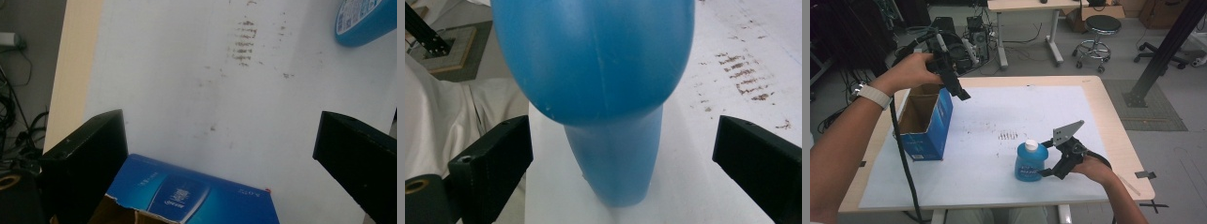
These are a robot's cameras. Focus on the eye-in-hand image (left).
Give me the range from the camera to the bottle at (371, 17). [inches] Estimated at 9.0 inches.
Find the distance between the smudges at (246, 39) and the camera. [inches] Roughly 13.4 inches.
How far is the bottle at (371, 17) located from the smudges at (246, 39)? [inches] ~6.3 inches
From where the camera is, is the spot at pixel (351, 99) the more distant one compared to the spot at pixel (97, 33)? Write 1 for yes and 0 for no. 0
